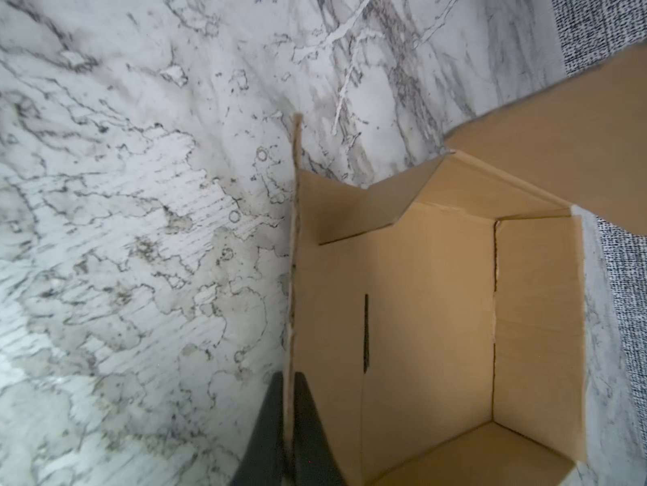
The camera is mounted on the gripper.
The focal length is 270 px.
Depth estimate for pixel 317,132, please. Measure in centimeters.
15.2 cm
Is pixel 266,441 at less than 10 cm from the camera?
yes
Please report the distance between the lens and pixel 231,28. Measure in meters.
0.124 m
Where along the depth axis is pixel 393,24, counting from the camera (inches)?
7.7 in
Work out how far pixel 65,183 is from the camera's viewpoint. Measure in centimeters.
8.5 cm
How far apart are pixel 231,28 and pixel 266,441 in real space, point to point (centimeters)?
15.5 cm
